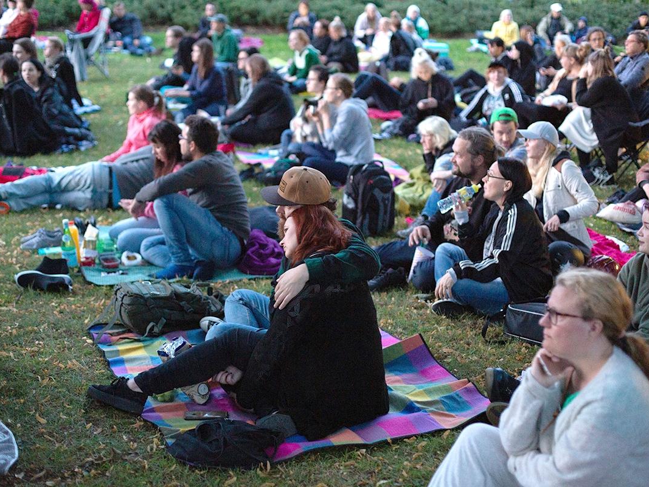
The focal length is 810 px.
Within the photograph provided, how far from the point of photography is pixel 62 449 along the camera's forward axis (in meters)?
3.93

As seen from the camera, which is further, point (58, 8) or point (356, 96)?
point (58, 8)

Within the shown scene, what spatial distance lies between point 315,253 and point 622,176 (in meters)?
7.00

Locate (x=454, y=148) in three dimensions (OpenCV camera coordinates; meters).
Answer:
(0.96, -0.70, 5.96)

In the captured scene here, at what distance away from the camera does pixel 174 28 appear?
616 inches

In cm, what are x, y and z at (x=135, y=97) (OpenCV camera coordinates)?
(-202, -156, 861)

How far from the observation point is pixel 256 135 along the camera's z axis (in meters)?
11.3

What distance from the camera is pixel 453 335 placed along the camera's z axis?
5450 millimetres

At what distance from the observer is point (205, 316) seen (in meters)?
5.46

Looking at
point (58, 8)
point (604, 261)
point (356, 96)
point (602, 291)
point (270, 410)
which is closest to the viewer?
point (602, 291)

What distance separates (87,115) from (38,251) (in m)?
6.53

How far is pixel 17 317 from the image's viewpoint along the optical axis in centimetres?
556

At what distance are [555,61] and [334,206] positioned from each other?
1195 centimetres

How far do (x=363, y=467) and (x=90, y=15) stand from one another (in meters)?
15.0

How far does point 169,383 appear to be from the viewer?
4.12m

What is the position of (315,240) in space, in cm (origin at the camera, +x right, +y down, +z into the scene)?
(-4, -1, 387)

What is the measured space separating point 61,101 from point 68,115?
290mm

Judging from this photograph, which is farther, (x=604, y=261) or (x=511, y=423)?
(x=604, y=261)

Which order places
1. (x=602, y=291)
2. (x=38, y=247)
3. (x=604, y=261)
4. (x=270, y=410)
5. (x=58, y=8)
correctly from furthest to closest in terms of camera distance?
(x=58, y=8)
(x=38, y=247)
(x=604, y=261)
(x=270, y=410)
(x=602, y=291)

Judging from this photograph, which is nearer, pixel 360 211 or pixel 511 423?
pixel 511 423

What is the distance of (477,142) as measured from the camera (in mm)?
5874

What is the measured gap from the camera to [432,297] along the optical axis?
6.09 meters

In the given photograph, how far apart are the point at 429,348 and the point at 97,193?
4.37 metres
